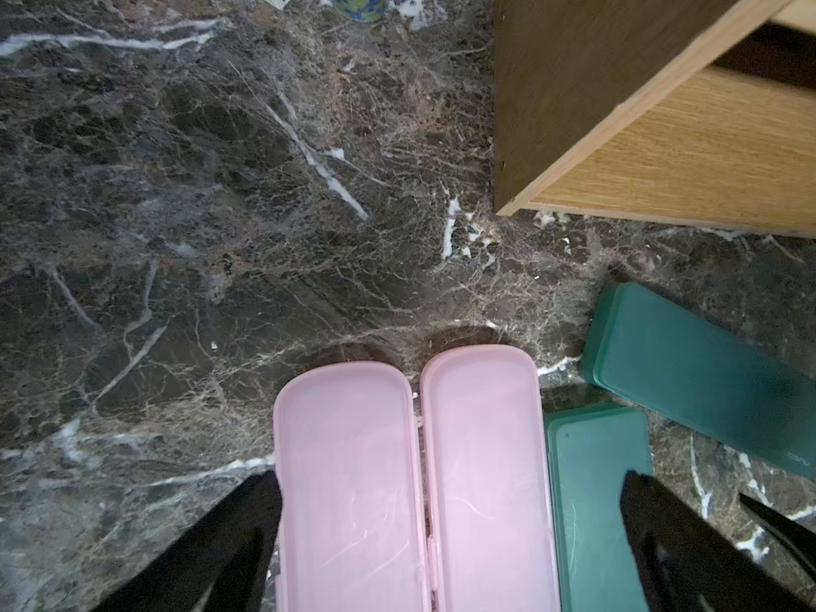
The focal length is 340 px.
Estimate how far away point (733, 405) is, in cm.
24.3
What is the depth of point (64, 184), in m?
0.181
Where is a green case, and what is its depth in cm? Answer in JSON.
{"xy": [661, 358], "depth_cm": 23.3}
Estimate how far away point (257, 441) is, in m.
0.193
